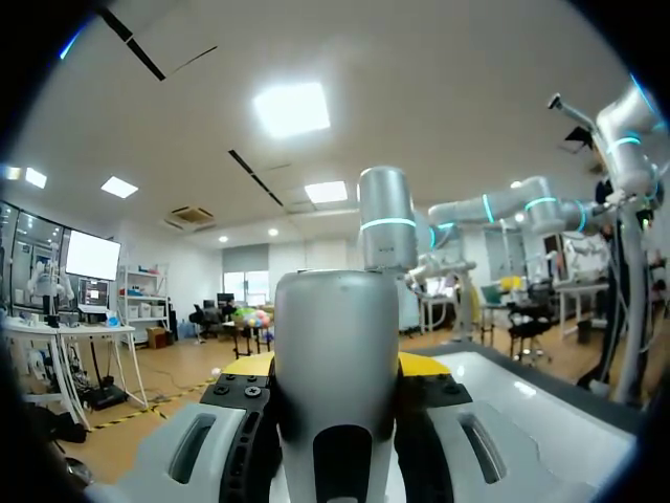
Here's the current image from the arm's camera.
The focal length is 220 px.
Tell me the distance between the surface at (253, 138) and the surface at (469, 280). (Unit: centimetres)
271.6 centimetres

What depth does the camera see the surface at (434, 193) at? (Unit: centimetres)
353.1 centimetres

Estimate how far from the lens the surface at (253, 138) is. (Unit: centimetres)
199.3 centimetres

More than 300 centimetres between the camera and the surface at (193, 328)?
yes

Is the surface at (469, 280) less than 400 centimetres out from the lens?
yes

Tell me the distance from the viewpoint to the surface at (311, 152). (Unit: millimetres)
2408 millimetres

